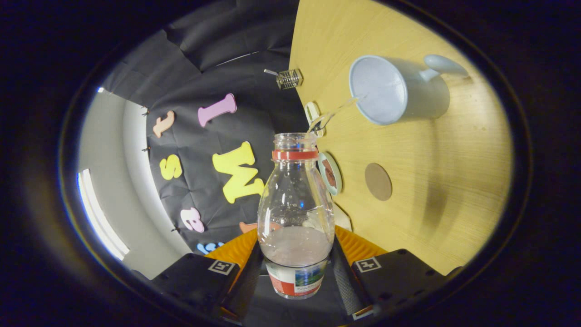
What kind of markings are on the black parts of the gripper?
Black-and-white square markers
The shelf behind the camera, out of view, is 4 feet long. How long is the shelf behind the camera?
The shelf behind the camera is 4 feet long.
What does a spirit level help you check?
A spirit level helps you check whether a surface is perfectly horizontal or vertical.
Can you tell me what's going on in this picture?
A gripper holds a clear bottle near a light blue mug on a wooden surface, with colorful letters on a black backdrop nearby.
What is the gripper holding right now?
A clear bottle
i need the depth for the round brown coaster near (378, 181)
In cm, please.
about 34.0 cm
